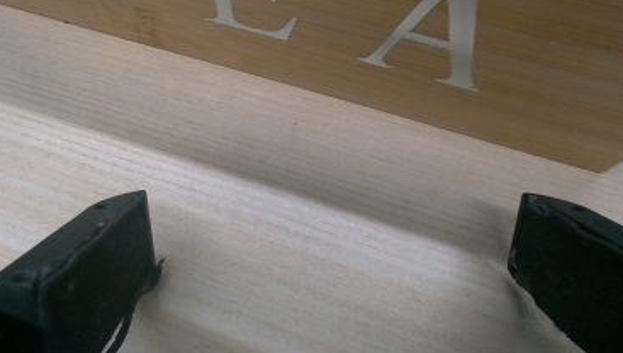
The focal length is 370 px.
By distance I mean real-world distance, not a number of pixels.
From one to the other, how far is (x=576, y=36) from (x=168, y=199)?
10.8cm

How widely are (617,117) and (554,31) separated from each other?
3.3 cm

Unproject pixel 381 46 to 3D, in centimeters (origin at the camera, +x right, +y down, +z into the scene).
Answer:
(1.9, -3.5, 10.0)

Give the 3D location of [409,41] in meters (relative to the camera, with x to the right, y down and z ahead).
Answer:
(0.025, -0.035, 0.096)

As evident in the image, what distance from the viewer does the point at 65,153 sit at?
0.358 feet

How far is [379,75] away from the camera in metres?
0.109

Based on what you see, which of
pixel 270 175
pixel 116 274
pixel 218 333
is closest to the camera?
pixel 116 274

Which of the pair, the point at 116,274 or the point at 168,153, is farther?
the point at 168,153

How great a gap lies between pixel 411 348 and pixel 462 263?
2.7cm

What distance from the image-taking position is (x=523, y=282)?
0.092 meters

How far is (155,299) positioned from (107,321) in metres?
0.027

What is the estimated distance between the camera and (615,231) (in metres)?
0.069

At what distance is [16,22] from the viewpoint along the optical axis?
0.437 ft

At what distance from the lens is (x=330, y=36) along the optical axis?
0.338ft

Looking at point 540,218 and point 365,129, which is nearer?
point 540,218

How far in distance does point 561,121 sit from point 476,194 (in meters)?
0.029

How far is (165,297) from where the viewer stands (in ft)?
0.301

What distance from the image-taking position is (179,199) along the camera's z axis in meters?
0.104

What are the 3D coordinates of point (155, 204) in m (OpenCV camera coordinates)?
(-0.045, 0.008, 0.103)

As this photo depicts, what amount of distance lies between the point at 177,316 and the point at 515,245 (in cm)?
8.3

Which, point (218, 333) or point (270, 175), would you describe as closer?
point (218, 333)

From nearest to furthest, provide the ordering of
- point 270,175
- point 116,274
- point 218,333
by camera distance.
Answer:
point 116,274
point 218,333
point 270,175

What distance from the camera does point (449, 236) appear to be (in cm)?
10.4
